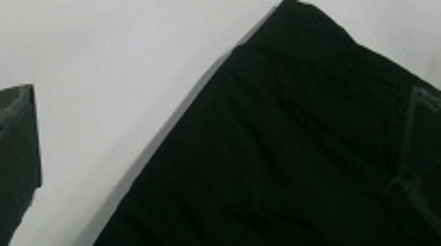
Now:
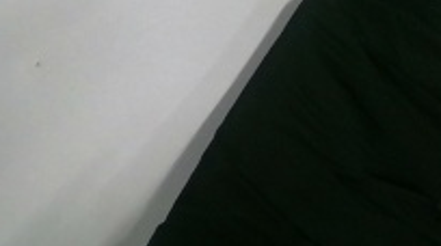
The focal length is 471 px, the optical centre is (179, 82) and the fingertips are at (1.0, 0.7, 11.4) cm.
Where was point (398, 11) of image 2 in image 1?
[320, 64]
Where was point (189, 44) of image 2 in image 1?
[119, 100]
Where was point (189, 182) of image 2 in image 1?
[105, 228]
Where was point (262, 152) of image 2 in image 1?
[175, 198]
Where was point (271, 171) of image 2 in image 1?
[181, 215]
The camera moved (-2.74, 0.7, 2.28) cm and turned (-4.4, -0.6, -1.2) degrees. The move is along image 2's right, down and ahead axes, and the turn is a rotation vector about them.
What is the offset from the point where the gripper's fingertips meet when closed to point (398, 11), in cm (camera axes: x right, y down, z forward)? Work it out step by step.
Same point in image 1: (320, 64)
Lens distortion: small
With the camera's turn undone = (320, 64) rotated by (4.4, 0.6, 1.2) degrees = (327, 31)
Disparity in x = 327 - 398 = -71 px
Pixels from centre = 327 - 179 = 148 px
Depth = (focal length * move right - pixels from centre * move ahead) / disparity = (471 * (-2.74) - 148 * 2.28) / (-71) = (-1290.54 - 337.44) / (-71) = -1627.98 / (-71) = 22.9 cm
Right of the camera = (x - centre x) * depth / focal length = (398 - 179) * 22.9 / 471 = 10.6 cm
Down from the camera = (y - centre y) * depth / focal length = (11 - 82) * 22.9 / 471 = -3.5 cm
From the fingertips = (right, down, depth) - fingertips = (10.6, -3.5, 22.9) - (1.0, 0.7, 11.4) = (9.6, -4.2, 11.5) cm
Between the fingers? no
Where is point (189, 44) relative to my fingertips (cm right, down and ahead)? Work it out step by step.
Same point in image 1: (119, 100)
Lens distortion: small
With the camera's turn undone = (119, 100) rotated by (4.4, 0.6, 1.2) degrees = (124, 63)
Disparity in x = 124 - 189 = -65 px
Pixels from centre = 124 - 179 = -55 px
Depth = (focal length * move right - pixels from centre * move ahead) / disparity = (471 * (-2.74) - (-55) * 2.28) / (-65) = (-1290.54 - (-125.4)) / (-65) = -1165.14 / (-65) = 17.9 cm
Right of the camera = (x - centre x) * depth / focal length = (189 - 179) * 17.9 / 471 = 0.4 cm
Down from the camera = (y - centre y) * depth / focal length = (44 - 82) * 17.9 / 471 = -1.4 cm
From the fingertips = (right, down, depth) - fingertips = (0.4, -1.4, 17.9) - (1.0, 0.7, 11.4) = (-0.6, -2.1, 6.5) cm
Between the fingers? no
